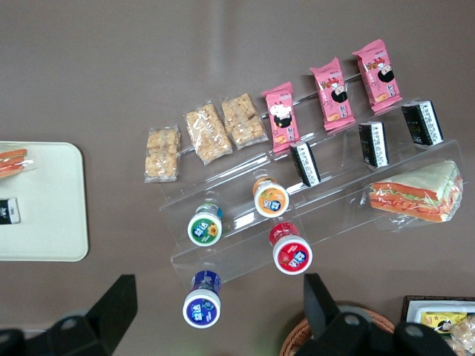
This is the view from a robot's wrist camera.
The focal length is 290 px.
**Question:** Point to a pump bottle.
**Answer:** no pump bottle in view

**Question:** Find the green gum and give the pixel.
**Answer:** (205,225)

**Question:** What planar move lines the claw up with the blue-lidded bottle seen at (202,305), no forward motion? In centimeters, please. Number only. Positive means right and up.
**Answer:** [-4.8, -16.4]

